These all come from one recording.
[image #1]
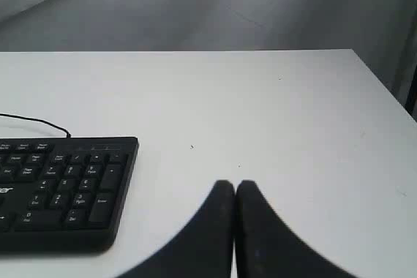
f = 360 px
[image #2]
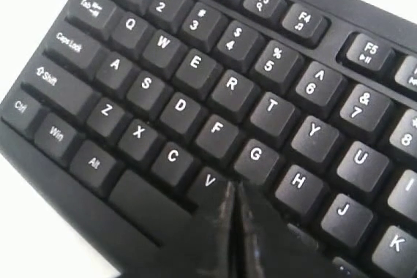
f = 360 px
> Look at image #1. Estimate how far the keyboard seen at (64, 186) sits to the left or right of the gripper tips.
15.6 cm left
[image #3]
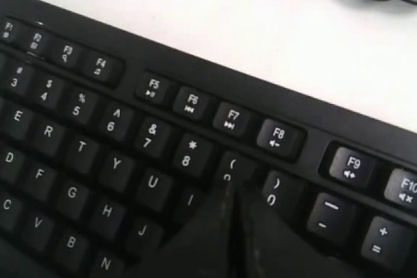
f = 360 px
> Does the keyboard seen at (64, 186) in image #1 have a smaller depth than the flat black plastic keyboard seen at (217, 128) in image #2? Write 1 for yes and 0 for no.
0
